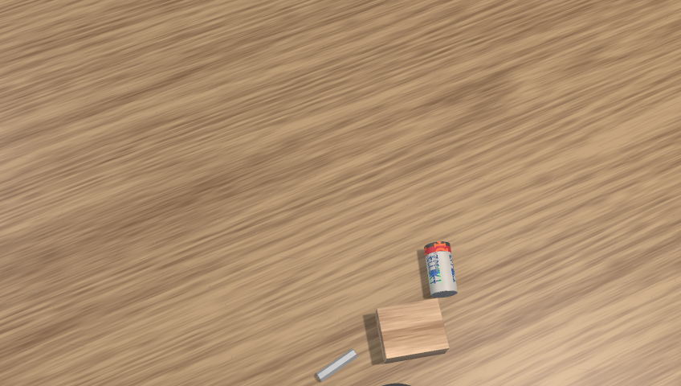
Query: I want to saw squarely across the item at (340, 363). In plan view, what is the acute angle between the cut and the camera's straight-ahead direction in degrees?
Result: 34
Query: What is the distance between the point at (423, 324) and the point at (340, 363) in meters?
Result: 0.085
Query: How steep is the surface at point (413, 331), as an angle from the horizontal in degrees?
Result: 0
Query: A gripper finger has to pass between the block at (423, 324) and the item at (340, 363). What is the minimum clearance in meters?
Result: 0.024
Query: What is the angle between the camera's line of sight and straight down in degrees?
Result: 24
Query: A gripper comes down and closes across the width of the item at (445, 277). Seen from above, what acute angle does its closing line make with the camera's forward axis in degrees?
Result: 85
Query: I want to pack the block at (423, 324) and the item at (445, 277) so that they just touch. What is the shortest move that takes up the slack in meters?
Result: 0.007
